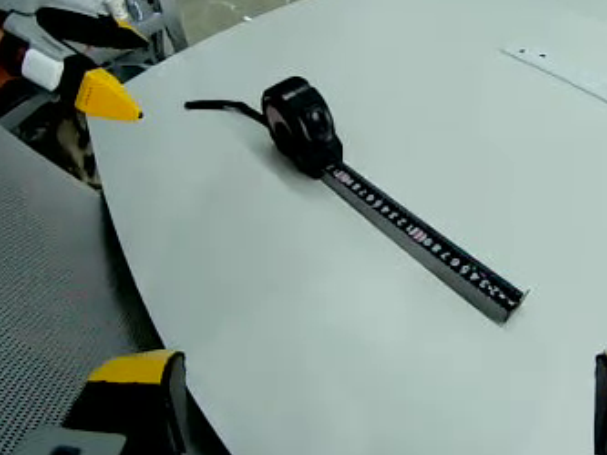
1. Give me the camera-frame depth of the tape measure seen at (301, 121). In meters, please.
About 0.350 m from the camera.
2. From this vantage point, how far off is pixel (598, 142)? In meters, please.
The camera is 0.339 m from pixel (598, 142).
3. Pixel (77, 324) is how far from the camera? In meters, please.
Its depth is about 0.289 m.
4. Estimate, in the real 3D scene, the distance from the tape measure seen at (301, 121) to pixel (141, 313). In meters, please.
approx 0.241 m
